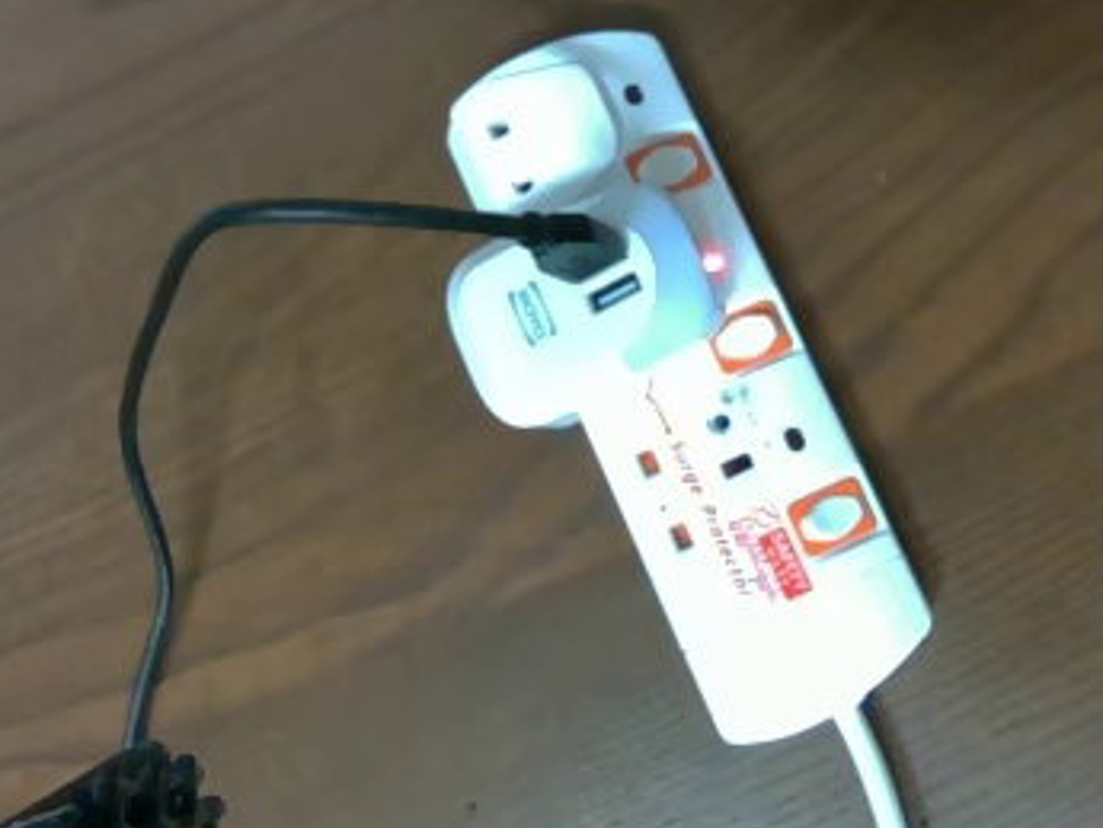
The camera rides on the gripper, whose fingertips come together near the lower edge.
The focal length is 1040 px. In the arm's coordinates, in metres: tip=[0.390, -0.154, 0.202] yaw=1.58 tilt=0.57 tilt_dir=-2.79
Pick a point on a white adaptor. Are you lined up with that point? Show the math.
White adaptor: pixel (650, 350)
Where the gripper would land: (821, 622)
Error right in the image ≈ -0.040 m
Error up in the image ≈ 0.069 m
Image right, in the arm's axes = (cos(yaw), sin(yaw)) = (cos(1.58), sin(1.58)) = (-0.009, 1.000)
Image up, in the arm's axes = (-sin(yaw), cos(yaw)) = (-1.000, -0.009)
Move = error right · image right + error up · image up = -0.040 · (-0.009, 1.000) + 0.069 · (-1.000, -0.009) = (-0.069, -0.041) m
Goal = tip + move = (0.390, -0.154) + (-0.069, -0.041) = (0.321, -0.195) m
Length of the move = √((-0.069)² + (-0.041)²) = 0.080 m
Lined up (within 0.02 m)? 0.080 ≥ 0.02, so no
